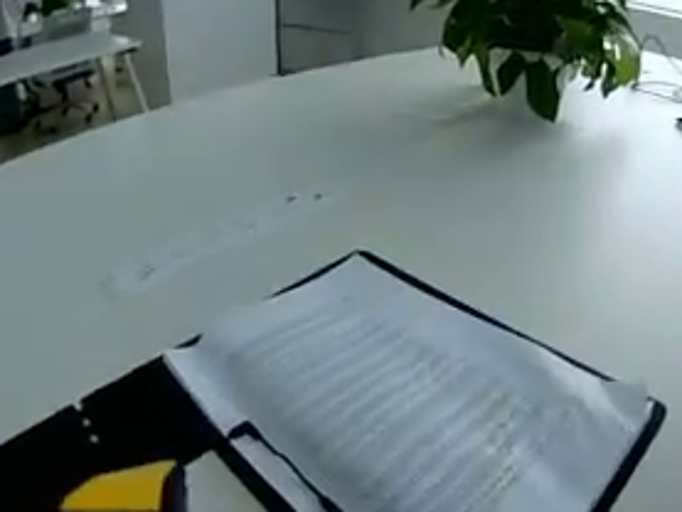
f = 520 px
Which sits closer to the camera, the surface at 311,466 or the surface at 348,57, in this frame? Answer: The surface at 311,466 is in front.
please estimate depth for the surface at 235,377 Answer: It's roughly 0.366 meters from the lens.
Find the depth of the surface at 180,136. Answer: I'd estimate 0.853 meters.
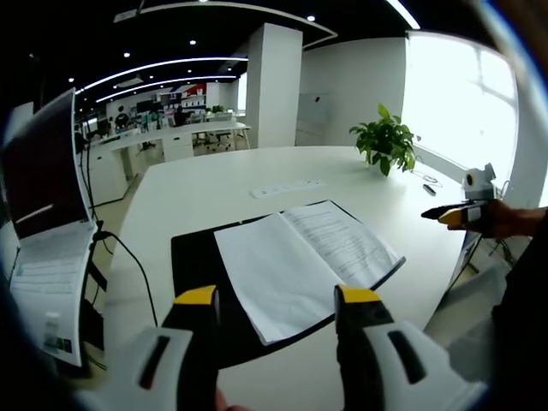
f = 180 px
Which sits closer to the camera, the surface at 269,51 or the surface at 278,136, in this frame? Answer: The surface at 269,51 is in front.
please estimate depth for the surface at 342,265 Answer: It's roughly 0.337 meters from the lens.
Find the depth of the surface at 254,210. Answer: I'd estimate 0.513 meters.
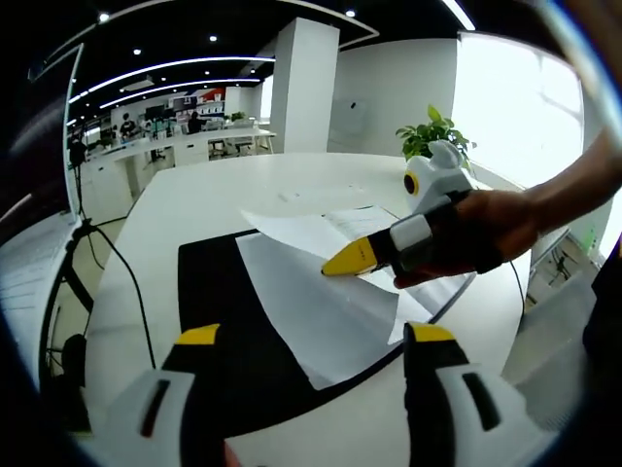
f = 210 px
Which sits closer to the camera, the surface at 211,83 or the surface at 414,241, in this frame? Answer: The surface at 414,241 is in front.
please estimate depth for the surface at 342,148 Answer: It's roughly 3.429 meters from the lens.
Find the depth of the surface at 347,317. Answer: I'd estimate 0.234 meters.
